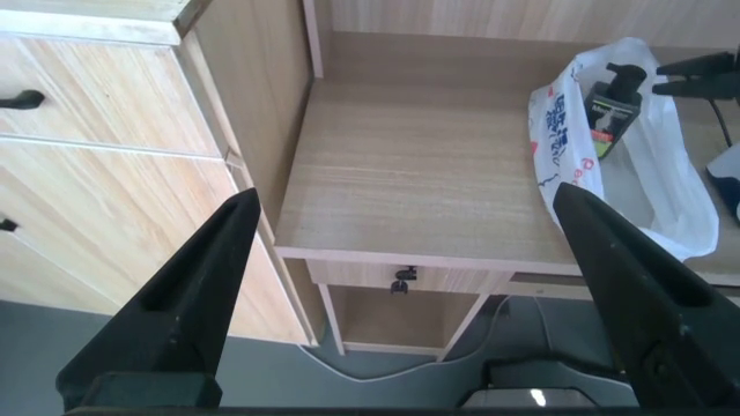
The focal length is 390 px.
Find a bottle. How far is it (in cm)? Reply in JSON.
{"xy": [615, 98], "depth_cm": 47.9}
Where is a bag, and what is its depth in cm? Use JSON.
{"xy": [643, 179], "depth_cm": 50.4}
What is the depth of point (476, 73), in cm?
66.2
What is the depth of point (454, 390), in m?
1.040
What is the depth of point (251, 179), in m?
0.462
